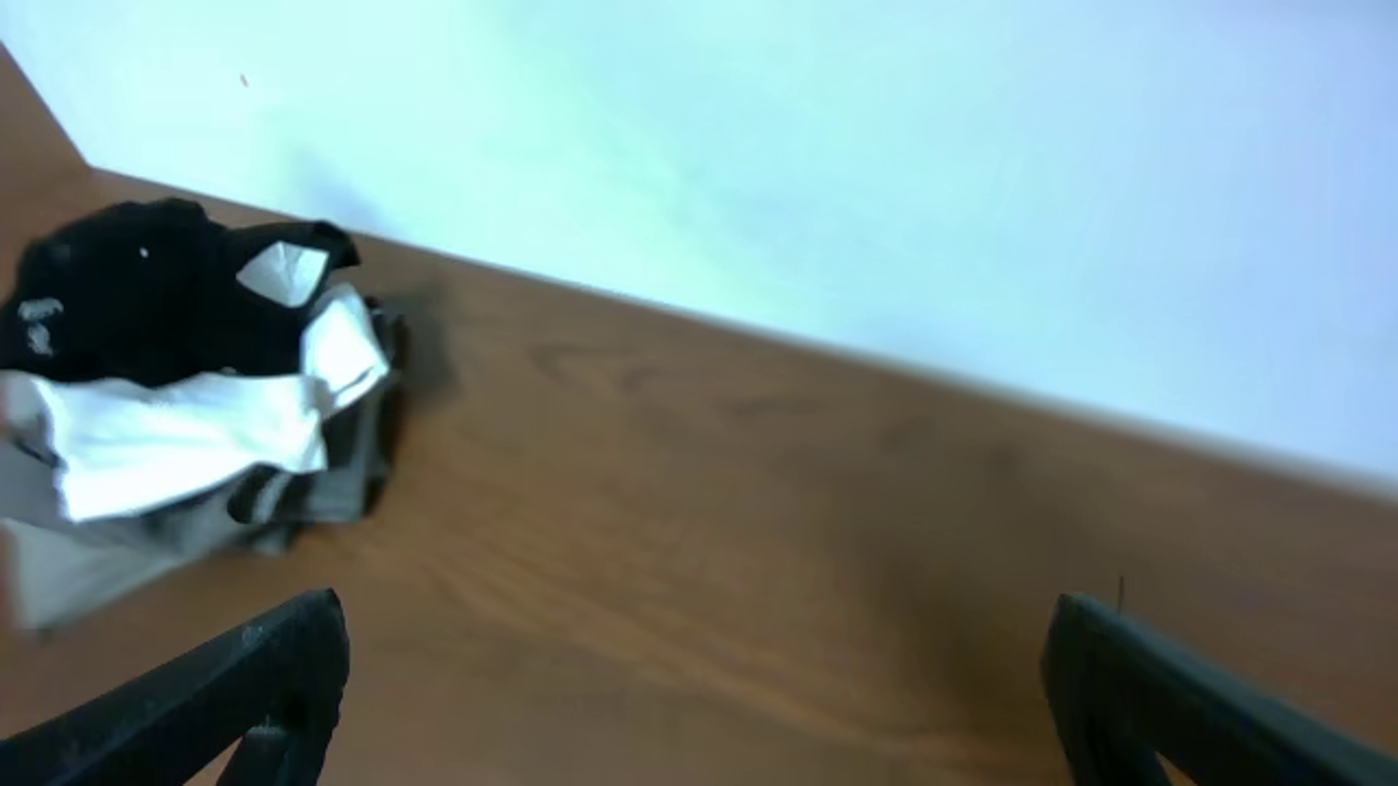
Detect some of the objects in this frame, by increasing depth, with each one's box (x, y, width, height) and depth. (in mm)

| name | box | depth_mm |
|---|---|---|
| white folded cloth | [0, 284, 389, 240] | 487 |
| black folded cloth | [0, 199, 358, 190] | 496 |
| gray folded cloth | [0, 443, 258, 188] | 505 |

